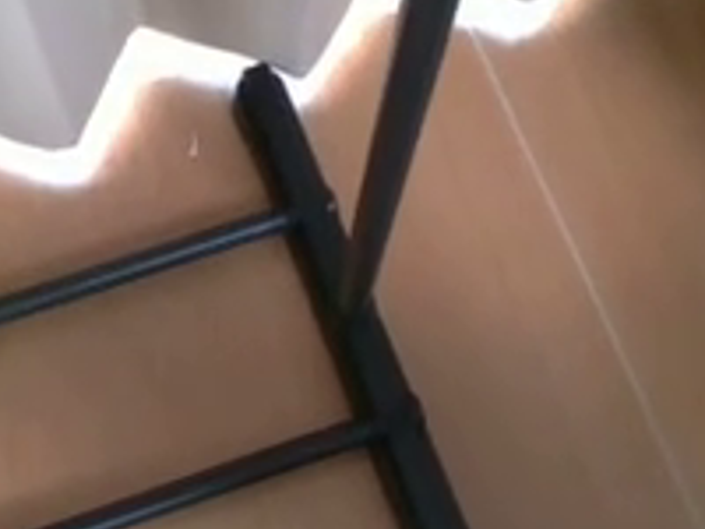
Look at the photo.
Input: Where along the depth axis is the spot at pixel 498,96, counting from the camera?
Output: 0.921 metres
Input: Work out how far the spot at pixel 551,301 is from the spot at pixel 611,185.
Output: 0.109 metres
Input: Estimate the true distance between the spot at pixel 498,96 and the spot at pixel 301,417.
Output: 0.304 metres
